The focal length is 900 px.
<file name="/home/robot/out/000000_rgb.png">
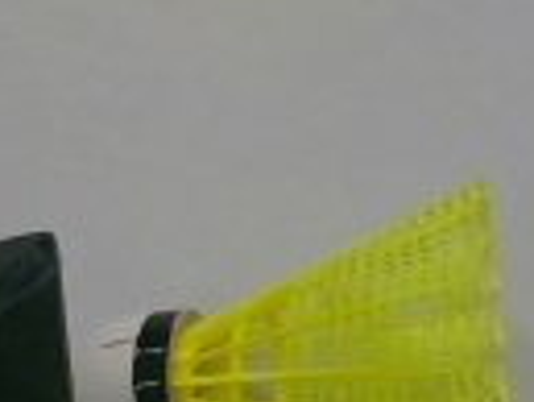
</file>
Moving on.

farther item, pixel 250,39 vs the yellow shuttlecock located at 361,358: Pixel 250,39
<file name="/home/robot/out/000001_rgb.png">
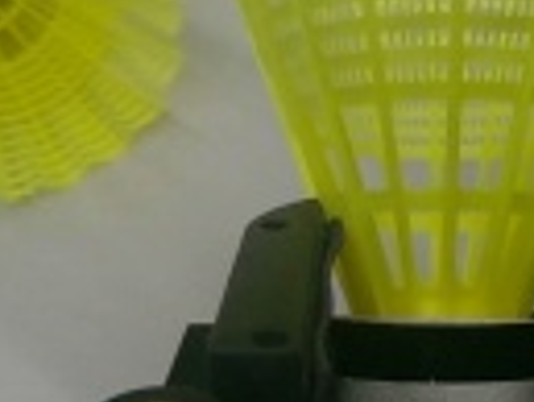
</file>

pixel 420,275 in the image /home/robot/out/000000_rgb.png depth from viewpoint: 14 cm
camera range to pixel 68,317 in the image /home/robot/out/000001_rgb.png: 18 cm
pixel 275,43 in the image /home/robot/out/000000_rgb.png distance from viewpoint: 27 cm
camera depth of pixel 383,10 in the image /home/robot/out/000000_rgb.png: 28 cm
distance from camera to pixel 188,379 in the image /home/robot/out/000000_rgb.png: 16 cm
